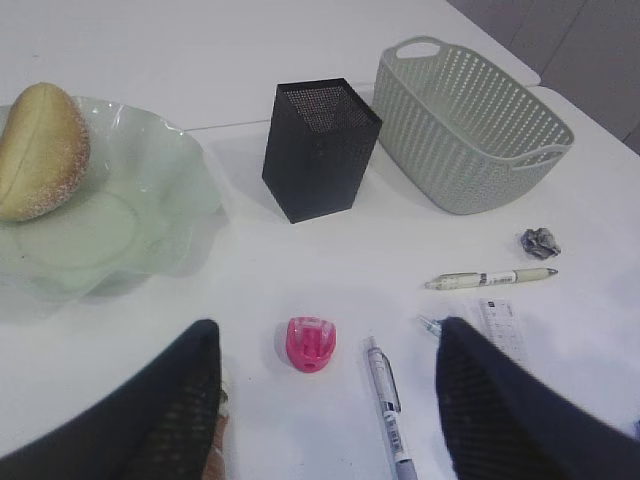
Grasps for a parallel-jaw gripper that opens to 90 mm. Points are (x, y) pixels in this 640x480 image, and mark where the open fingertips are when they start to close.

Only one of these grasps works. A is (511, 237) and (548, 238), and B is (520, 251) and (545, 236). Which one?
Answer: B

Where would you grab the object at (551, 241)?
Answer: [[537, 268], [562, 242]]

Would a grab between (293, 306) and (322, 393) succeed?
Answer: Yes

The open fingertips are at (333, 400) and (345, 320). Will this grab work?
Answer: No

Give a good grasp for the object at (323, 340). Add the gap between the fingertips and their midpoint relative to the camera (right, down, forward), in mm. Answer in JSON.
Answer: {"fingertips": [[271, 332], [343, 362]], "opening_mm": 60, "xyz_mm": [-10, 95, 380]}

